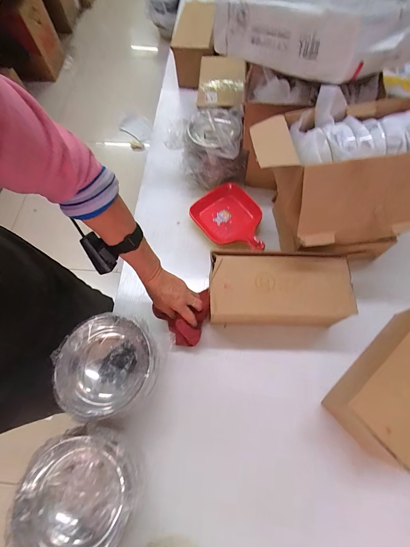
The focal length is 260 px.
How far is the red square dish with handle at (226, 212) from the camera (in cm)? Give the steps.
Edge pixels: (189, 215), (262, 215)
Real size ≈ 18.5 cm
Apparent size = 262 − 189 = 73 px
Depth = focal length × real size ÷ apparent size = 260 × 18.5 ÷ 73 = 65.9 cm
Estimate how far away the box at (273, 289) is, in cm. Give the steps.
Edge pixels: (208, 287), (354, 290)
Real size ≈ 31.2 cm
Apparent size = √((354 − 208)² + (290 − 287)²) = 146 px
Depth = focal length × real size ÷ apparent size = 260 × 31.2 ÷ 146 = 55.6 cm
